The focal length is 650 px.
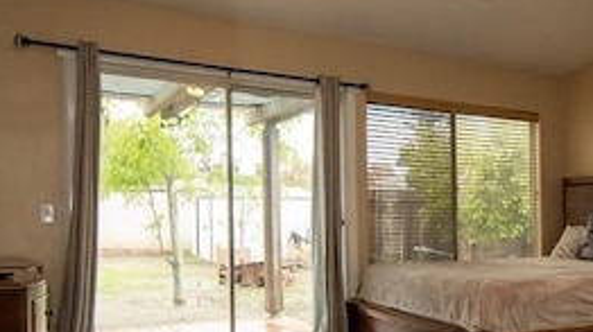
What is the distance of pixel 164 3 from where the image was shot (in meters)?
4.64

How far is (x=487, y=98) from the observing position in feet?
18.4

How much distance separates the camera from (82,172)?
437 centimetres

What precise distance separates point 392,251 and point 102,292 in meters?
2.09

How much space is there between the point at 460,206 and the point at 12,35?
3.46 meters

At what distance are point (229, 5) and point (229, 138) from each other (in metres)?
0.93

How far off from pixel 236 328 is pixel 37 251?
1.38 metres

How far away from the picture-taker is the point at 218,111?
16.0 feet

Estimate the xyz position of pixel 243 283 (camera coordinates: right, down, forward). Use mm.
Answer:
(-346, 863, 4926)

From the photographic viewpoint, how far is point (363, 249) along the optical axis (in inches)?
199

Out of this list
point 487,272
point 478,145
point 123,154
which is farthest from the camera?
point 478,145

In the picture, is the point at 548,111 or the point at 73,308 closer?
the point at 73,308

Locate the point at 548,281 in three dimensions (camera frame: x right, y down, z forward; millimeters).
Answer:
(1424, 656, 3438)

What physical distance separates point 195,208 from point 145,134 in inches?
24.1

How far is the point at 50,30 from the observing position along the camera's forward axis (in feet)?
14.7

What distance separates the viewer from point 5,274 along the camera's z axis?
3173 millimetres

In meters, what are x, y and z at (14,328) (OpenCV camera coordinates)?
(-1.05, 0.64, 2.83)

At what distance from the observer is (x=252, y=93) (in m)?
4.95

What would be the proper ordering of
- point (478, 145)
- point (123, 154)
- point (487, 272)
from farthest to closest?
point (478, 145) > point (123, 154) > point (487, 272)

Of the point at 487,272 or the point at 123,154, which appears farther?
the point at 123,154

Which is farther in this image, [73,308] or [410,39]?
[410,39]

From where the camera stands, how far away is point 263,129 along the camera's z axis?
504 cm

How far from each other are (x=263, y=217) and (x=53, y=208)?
135 cm
